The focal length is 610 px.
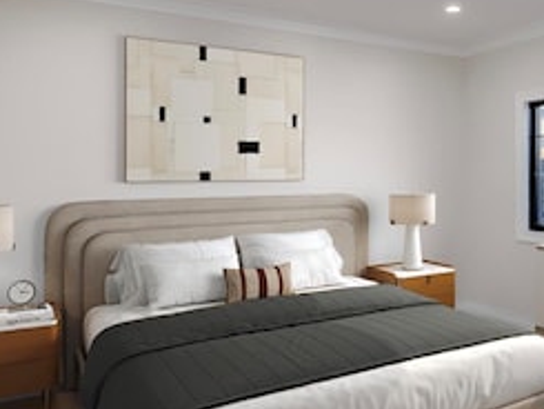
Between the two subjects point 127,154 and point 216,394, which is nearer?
point 216,394

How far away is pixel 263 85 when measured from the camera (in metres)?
4.66

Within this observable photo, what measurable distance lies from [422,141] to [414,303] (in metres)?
2.16

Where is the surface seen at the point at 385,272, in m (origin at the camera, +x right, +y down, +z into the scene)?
(0.90, 0.53, 4.70)

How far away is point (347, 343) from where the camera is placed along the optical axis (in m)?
2.83

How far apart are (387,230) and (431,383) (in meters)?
2.69

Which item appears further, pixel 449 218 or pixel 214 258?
pixel 449 218

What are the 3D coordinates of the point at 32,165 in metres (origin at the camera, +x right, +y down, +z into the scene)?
(-1.39, -0.25, 4.21)

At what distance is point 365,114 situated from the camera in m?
5.07

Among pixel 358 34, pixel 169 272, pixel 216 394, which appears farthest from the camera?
pixel 358 34

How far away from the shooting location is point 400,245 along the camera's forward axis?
522 cm

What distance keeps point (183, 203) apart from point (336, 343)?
196 centimetres

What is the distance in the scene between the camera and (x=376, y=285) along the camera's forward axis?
12.9 ft

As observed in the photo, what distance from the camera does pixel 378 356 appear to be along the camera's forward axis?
2670mm

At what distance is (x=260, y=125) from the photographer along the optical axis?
4671mm

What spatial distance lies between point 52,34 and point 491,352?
10.8 feet

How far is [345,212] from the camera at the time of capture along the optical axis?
4914mm

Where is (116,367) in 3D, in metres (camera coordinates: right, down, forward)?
(-0.62, 0.70, 2.92)

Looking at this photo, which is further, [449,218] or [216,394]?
[449,218]

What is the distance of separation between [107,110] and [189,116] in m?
0.51

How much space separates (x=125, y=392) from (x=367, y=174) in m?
2.96

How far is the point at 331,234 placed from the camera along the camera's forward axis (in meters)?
4.84

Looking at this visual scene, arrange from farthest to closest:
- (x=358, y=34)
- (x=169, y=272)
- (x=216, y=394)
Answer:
(x=358, y=34), (x=169, y=272), (x=216, y=394)
